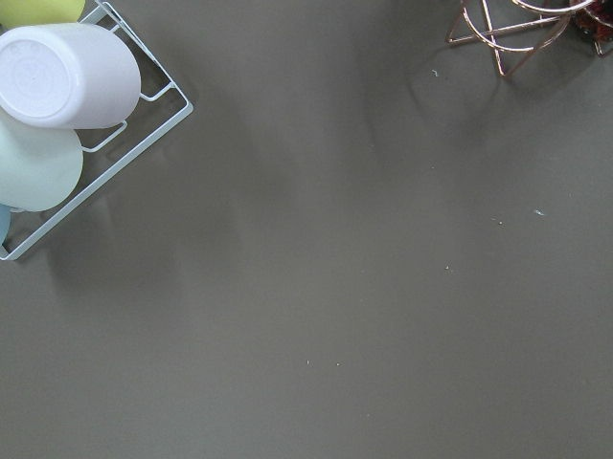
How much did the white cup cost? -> I can't tell the cup's price from the photo.
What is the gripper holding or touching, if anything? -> No gripper is visible in the photo, and nothing is seen being held.
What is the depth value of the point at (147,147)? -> 42.2 centimeters
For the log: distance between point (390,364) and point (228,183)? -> 22.3 centimeters
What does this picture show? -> A mostly bare dark grey surface with a white wire rack holding pale cups or dishes at the upper left, and a copper-coloured wire stand beside something dark red at the upper right.
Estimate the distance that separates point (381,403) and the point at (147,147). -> 32.0 centimeters
